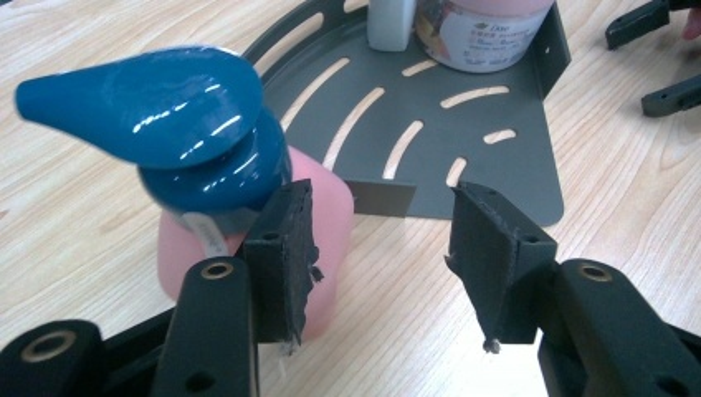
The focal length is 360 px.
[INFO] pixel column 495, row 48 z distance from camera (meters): 0.251
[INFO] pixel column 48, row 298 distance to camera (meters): 0.197
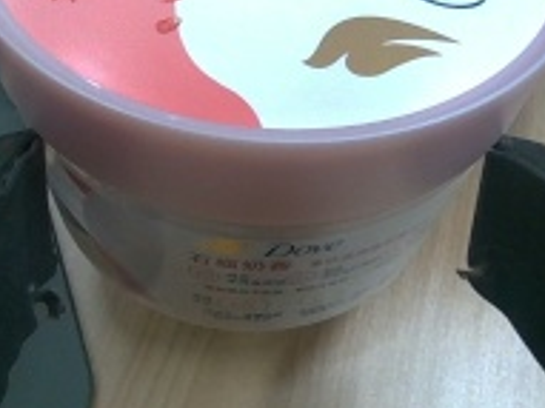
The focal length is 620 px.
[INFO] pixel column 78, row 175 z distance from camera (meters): 0.084
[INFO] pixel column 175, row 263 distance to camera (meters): 0.091
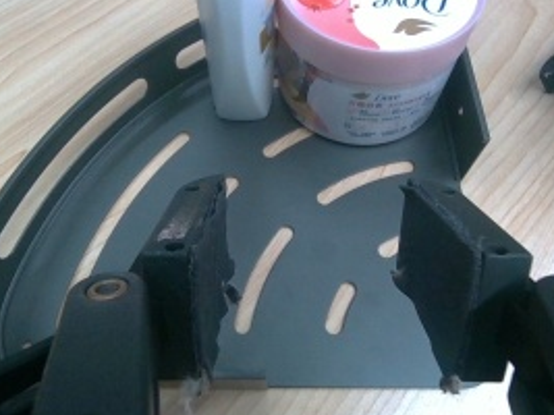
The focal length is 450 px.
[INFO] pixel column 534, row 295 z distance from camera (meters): 0.071
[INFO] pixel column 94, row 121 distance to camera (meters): 0.246
